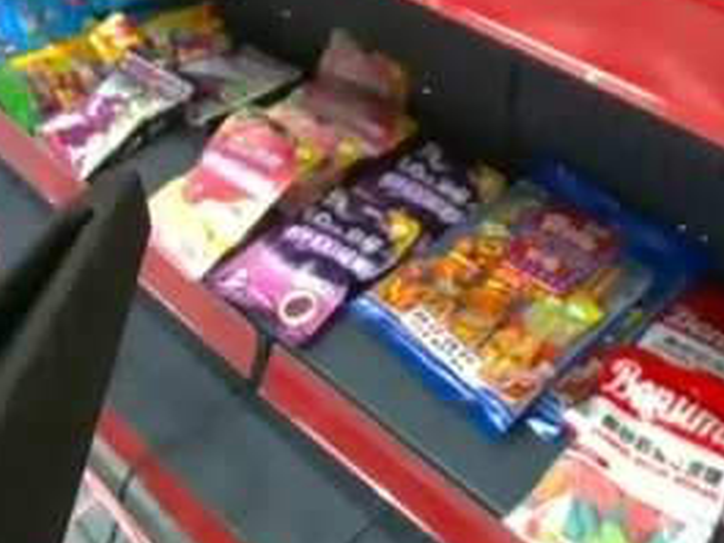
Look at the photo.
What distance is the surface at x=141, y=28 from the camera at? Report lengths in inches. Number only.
41
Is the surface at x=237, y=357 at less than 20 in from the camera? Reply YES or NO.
NO
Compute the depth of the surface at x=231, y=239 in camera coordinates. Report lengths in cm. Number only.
78
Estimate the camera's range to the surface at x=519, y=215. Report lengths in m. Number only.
0.74
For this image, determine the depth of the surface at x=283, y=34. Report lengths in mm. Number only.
1008
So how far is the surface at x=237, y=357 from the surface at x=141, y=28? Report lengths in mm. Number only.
475
